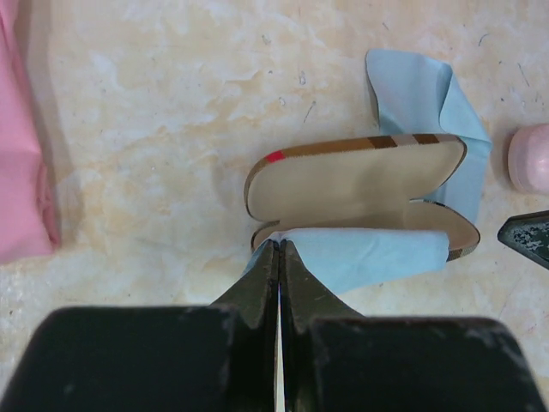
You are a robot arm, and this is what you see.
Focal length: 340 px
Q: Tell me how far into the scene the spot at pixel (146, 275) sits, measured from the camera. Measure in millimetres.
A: 212 millimetres
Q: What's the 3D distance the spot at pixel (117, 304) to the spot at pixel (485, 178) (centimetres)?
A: 31.0 centimetres
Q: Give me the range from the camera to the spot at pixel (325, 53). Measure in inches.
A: 10.1 inches
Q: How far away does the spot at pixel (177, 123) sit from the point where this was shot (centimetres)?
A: 22.3 centimetres
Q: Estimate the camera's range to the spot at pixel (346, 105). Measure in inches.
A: 10.2 inches
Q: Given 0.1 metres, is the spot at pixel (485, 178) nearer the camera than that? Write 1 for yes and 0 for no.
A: 0
